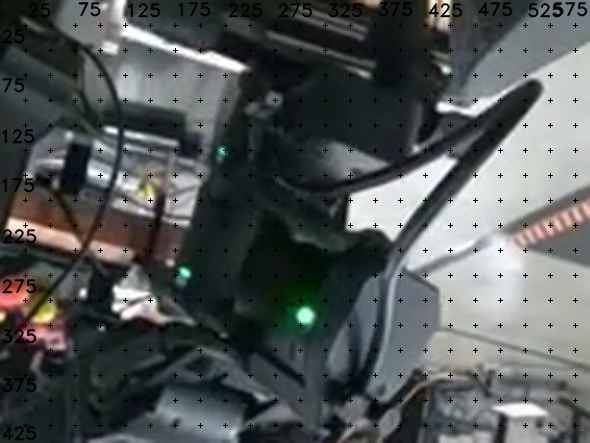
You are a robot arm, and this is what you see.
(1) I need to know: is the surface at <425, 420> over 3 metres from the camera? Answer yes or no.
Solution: Yes.
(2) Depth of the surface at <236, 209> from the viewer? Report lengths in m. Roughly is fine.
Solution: 0.4 metres.
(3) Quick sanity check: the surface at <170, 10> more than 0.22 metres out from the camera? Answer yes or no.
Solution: Yes.
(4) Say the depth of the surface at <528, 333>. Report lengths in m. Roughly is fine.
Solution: 5.0 metres.
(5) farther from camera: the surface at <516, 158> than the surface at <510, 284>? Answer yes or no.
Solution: No.
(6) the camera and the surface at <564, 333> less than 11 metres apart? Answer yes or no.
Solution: Yes.
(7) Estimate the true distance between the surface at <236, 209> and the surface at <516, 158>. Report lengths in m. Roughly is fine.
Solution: 2.8 metres.
